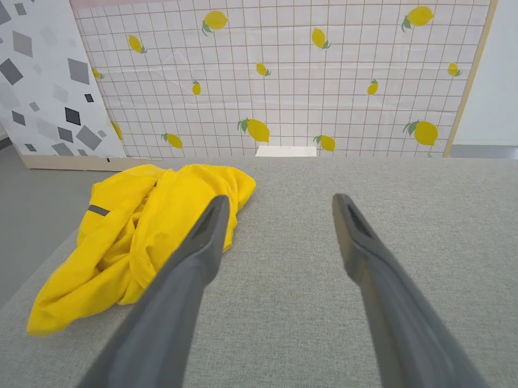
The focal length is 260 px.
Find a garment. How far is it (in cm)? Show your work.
Location: (148, 202)
Edges: (46, 282), (241, 171)
Size in pixels = √((241 - 46)² + (282 - 171)²) = 224 px
Actual size ≈ 22.1 cm
Distance from the camera = focal length × actual size / size in pixels = 260 × 22.1 / 224 = 25.7 cm
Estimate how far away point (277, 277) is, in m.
0.249
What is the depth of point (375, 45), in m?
0.760
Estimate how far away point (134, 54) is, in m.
0.852
